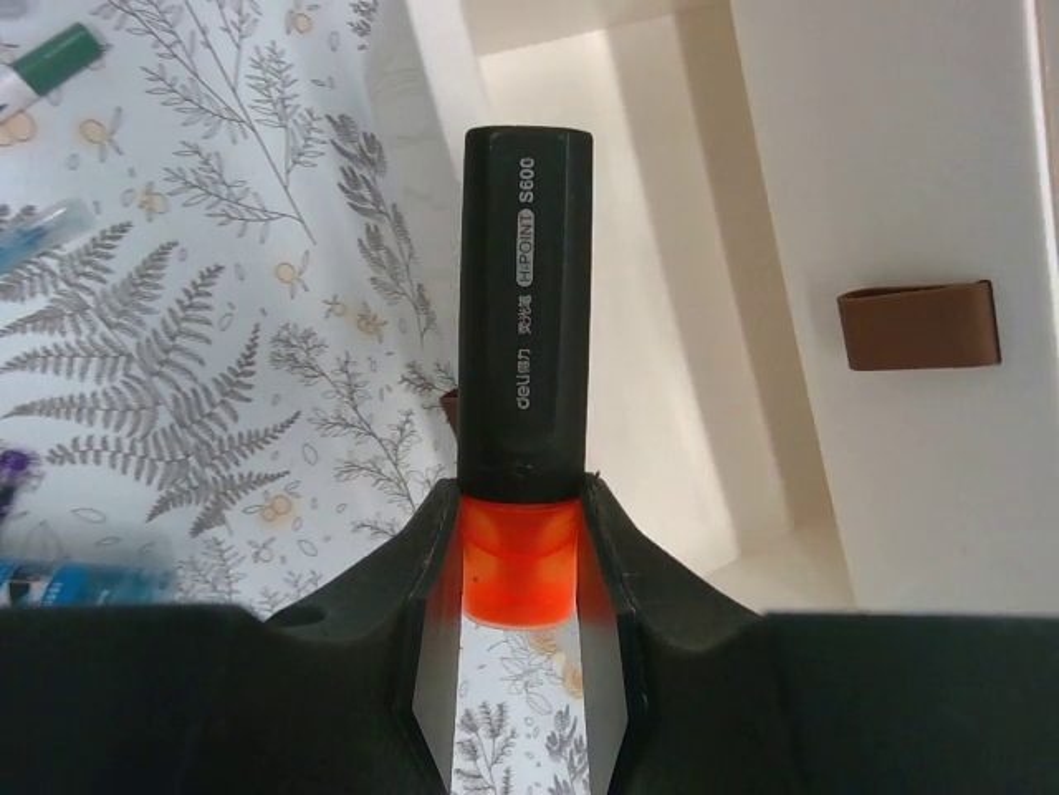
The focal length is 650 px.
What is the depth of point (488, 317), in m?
0.123
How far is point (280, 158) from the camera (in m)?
0.283
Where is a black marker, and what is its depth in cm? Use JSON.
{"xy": [525, 298], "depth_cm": 12.2}
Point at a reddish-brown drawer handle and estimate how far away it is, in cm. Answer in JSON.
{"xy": [914, 325], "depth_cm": 16.0}
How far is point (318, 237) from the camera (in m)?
0.293
